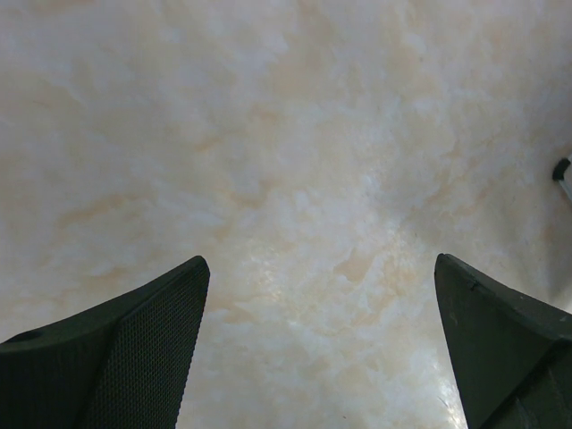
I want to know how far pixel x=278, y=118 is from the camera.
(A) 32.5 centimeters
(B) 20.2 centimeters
(A) 32.5 centimeters
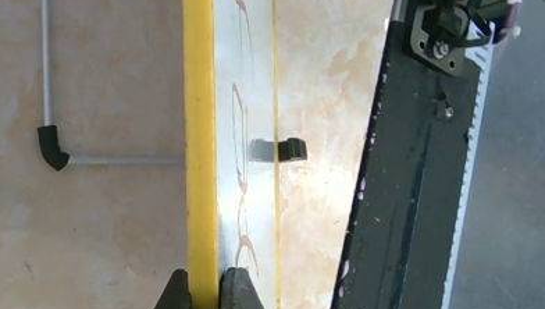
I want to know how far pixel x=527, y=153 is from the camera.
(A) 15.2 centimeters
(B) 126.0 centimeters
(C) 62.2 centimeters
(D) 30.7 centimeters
(C) 62.2 centimeters
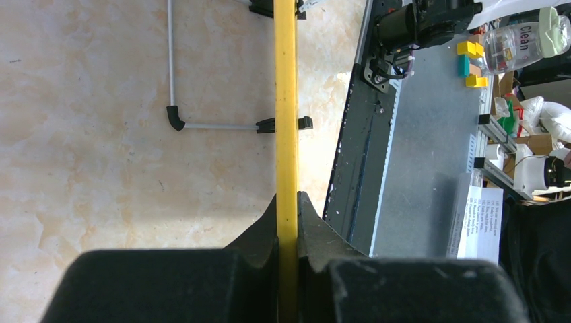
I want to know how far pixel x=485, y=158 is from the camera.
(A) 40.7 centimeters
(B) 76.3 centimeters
(B) 76.3 centimeters
